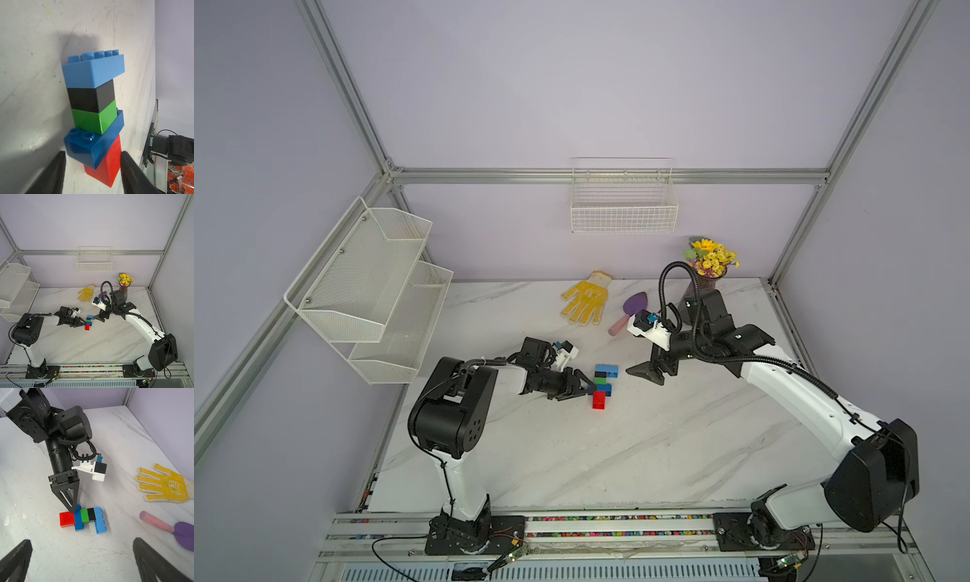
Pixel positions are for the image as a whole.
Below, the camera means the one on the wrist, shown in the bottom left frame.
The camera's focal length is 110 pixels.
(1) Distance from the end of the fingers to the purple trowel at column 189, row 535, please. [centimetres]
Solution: approx 38.8 cm
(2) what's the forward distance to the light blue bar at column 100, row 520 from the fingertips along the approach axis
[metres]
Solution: The light blue bar at column 100, row 520: 0.159 m.
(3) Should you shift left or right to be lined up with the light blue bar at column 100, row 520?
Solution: Right, I think.
